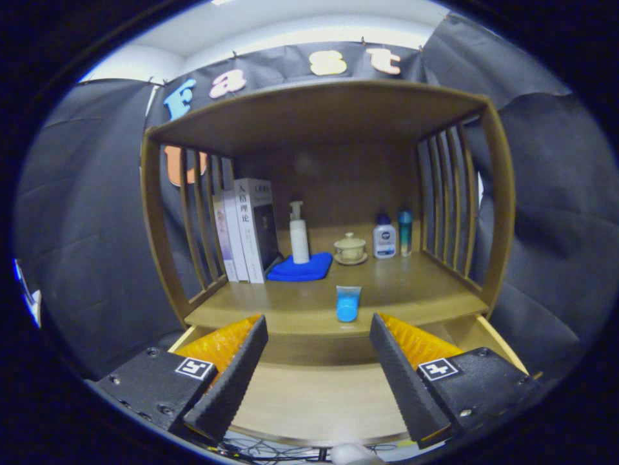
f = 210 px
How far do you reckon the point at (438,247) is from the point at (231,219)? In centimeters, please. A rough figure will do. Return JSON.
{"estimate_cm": 50}

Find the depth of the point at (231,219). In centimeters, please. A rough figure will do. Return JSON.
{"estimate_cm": 44}

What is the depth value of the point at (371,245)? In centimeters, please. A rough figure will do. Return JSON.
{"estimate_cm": 57}

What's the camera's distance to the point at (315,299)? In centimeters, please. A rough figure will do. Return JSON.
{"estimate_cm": 36}

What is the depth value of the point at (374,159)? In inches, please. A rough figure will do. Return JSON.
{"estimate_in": 21}

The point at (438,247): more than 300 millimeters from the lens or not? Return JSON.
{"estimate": true}

